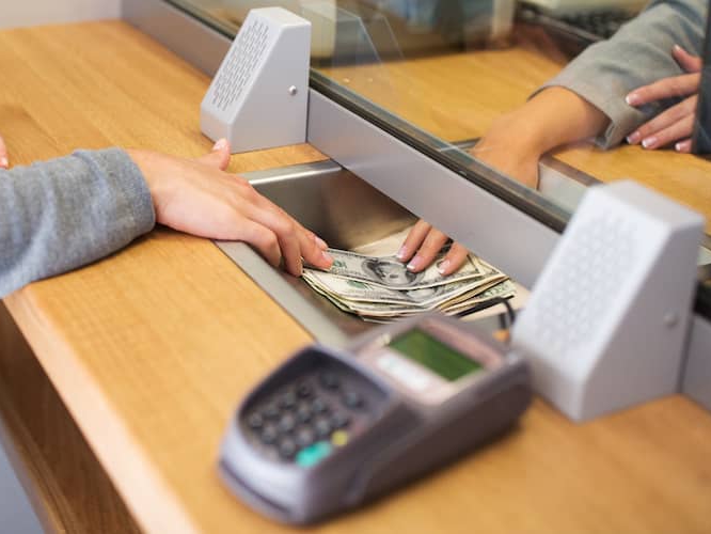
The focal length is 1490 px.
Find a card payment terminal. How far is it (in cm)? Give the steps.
Pixel: (369, 417)
Endpoints: (221, 473), (520, 360)
Size in pixels = sqrt((520 - 221)^2 + (473 - 360)^2) = 320 px
Real size ≈ 16.4 cm
Depth = focal length * real size / size in pixels = 1490 * 16.4 / 320 = 76.4 cm
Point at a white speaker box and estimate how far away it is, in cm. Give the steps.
Pixel: (613, 302)
Endpoints: (571, 417), (652, 193)
Size in pixels = sqrt((652 - 571)^2 + (417 - 193)^2) = 238 px
Real size ≈ 13.0 cm
Depth = focal length * real size / size in pixels = 1490 * 13.0 / 238 = 81.4 cm
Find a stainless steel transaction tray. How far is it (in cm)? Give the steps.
Pixel: (333, 223)
Endpoints: (301, 325), (335, 163)
Size in pixels = sqrt((335 - 301)^2 + (325 - 163)^2) = 166 px
Real size ≈ 12.7 cm
Depth = focal length * real size / size in pixels = 1490 * 12.7 / 166 = 114.0 cm
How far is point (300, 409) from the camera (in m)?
0.757
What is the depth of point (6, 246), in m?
0.895
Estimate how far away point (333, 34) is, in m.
1.202
